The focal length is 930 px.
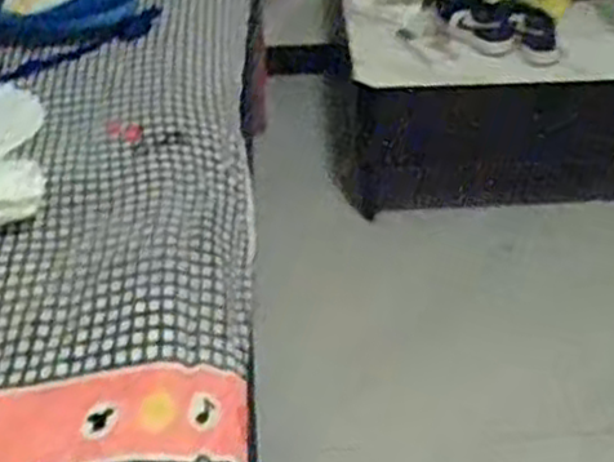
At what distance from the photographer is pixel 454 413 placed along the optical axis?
174.8cm

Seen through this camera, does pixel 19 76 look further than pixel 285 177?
No

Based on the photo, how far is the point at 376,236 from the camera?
2288mm

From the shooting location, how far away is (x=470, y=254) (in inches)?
91.57

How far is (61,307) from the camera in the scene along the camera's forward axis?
1090mm

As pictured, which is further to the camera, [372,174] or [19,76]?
[372,174]

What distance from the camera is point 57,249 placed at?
1.169 m

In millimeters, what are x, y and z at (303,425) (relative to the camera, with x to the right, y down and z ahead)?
(-3, 336, 1648)

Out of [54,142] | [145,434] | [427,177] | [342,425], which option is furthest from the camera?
[427,177]

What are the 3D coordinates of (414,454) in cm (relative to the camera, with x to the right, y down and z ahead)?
(19.2, 39.3, 165.4)

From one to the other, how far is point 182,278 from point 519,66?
108.7cm

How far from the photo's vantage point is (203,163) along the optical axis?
1.327 m

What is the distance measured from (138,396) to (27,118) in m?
0.585

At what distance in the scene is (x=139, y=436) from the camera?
0.934m

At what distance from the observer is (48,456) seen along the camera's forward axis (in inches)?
37.42

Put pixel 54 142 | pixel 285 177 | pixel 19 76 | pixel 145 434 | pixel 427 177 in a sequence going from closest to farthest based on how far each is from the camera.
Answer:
pixel 145 434 → pixel 54 142 → pixel 19 76 → pixel 427 177 → pixel 285 177

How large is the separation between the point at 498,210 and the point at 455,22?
484 mm

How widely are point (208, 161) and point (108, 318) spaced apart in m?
0.345

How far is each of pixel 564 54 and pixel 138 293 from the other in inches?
48.04

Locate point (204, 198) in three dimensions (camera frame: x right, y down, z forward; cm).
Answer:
(-13.9, -4.6, 127.7)

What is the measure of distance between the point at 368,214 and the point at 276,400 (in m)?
0.723

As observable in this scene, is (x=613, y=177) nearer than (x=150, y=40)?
No

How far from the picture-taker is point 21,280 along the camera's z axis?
1135mm
